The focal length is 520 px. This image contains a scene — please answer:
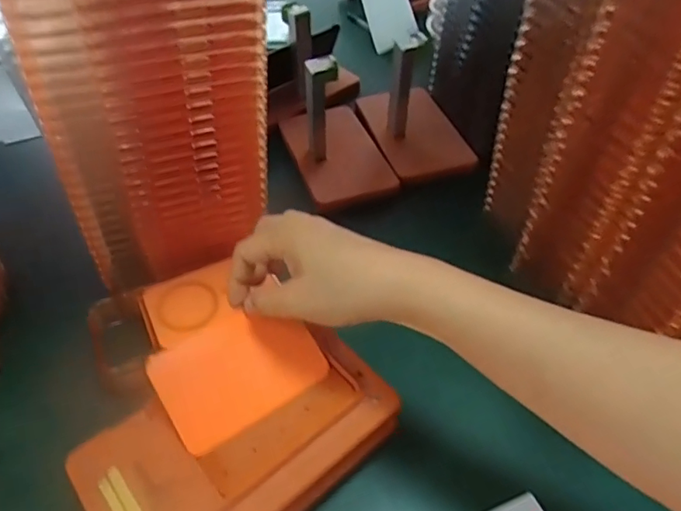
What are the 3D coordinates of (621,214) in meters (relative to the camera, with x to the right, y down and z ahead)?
(0.188, -0.028, 0.368)

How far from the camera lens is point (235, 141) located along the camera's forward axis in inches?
16.83

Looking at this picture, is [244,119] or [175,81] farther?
[244,119]

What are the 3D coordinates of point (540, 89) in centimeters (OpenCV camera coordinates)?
(15.7, -13.1, 42.7)

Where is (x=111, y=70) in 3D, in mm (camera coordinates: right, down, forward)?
(-155, -125, 339)

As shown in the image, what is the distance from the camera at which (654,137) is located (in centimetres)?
32.7

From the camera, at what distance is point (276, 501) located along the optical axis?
318 millimetres

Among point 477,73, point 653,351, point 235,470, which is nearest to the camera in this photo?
point 653,351

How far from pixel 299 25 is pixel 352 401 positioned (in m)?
0.480

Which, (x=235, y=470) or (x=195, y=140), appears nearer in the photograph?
(x=235, y=470)

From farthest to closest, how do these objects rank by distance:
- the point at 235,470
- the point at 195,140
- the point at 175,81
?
the point at 195,140, the point at 175,81, the point at 235,470

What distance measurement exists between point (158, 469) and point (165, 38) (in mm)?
281

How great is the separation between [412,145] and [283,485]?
0.444m

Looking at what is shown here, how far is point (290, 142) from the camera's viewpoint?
644 millimetres

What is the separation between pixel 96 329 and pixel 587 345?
37.0 cm

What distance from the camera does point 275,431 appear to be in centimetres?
34.2

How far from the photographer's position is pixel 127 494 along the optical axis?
0.309 metres

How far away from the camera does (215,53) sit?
359 millimetres

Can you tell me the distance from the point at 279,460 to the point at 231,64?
10.92 inches

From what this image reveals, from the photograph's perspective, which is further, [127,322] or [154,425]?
[127,322]

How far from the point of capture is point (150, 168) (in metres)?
0.405

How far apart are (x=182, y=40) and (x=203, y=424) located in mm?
257

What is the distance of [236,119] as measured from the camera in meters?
0.415
